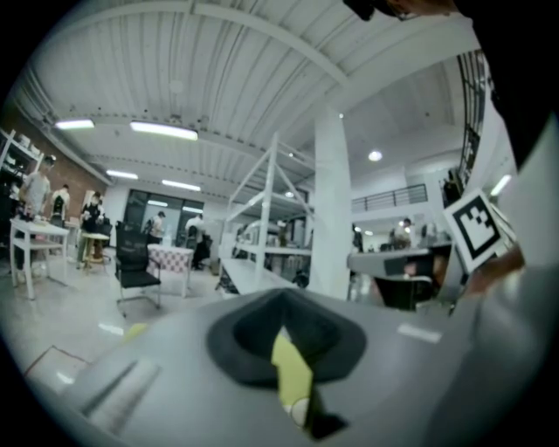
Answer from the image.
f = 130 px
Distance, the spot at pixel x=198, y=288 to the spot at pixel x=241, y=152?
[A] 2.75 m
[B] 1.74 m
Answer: [A]
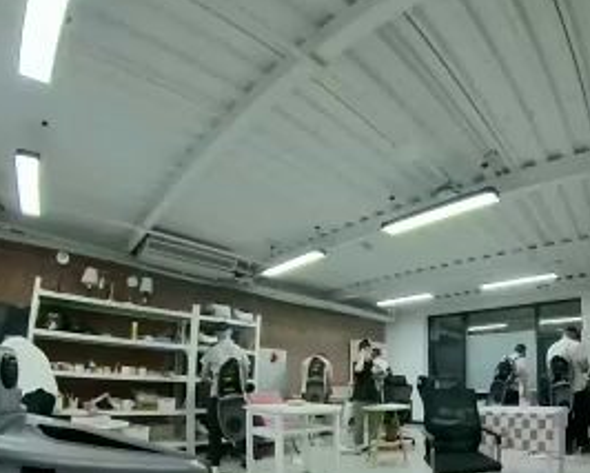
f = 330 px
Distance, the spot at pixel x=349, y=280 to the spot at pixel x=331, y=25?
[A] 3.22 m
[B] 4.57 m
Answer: [B]
